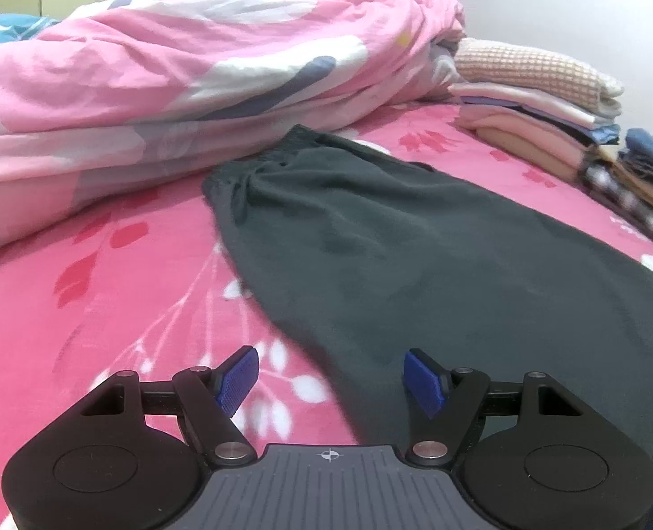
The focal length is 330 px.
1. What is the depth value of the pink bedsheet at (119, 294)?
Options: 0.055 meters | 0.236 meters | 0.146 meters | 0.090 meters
0.236 meters
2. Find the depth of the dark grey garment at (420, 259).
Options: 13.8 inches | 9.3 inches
9.3 inches
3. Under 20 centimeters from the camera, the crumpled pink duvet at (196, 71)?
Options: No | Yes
No
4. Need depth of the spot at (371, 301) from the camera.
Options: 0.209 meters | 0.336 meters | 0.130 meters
0.209 meters
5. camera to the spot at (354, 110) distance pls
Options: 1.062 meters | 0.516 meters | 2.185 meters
0.516 meters
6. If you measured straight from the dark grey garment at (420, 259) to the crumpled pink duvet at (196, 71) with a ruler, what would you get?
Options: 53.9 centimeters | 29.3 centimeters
29.3 centimeters
